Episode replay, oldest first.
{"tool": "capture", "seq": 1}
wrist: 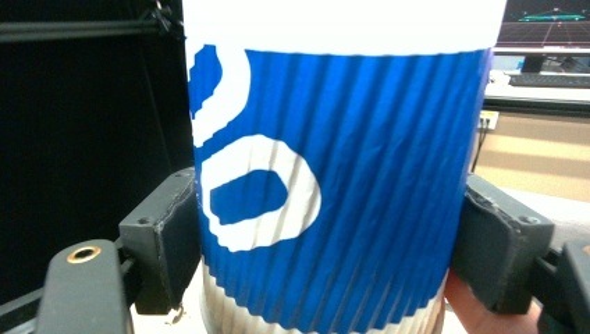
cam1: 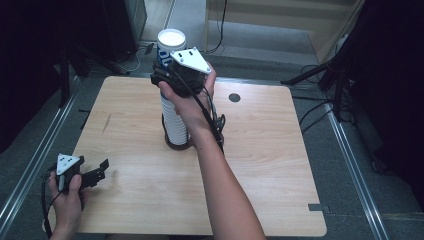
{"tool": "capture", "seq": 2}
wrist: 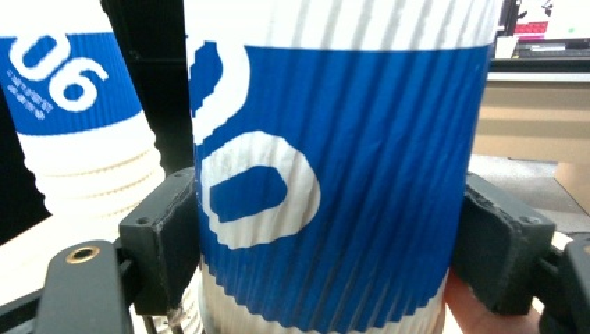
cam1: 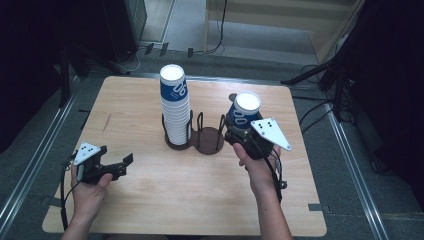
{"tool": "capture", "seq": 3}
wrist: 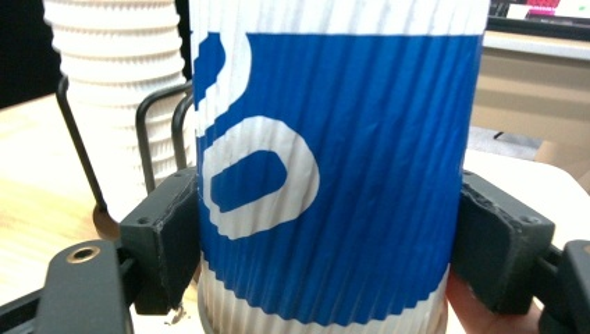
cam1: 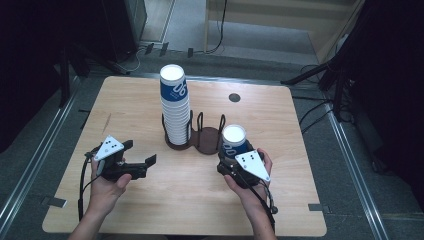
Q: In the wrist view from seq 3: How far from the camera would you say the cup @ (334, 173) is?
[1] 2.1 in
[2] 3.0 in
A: [1]
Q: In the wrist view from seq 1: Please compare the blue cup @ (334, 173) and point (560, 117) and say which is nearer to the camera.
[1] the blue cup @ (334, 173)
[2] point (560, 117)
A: [1]
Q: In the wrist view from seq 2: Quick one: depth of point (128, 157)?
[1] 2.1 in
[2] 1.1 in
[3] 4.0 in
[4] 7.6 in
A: [4]
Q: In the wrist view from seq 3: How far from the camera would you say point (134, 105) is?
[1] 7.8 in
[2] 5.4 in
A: [1]
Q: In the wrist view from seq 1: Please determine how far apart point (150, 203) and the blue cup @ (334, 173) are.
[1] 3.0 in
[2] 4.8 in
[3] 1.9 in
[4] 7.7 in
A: [3]
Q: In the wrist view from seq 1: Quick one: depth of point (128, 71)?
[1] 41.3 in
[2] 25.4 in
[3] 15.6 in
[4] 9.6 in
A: [1]
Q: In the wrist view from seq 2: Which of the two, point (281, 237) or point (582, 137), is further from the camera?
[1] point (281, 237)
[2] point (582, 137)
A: [2]
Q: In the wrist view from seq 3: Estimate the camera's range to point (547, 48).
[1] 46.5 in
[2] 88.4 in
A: [1]
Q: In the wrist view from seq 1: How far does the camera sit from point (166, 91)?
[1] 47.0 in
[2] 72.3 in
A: [1]
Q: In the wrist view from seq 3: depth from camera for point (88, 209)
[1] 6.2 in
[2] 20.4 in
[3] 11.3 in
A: [3]
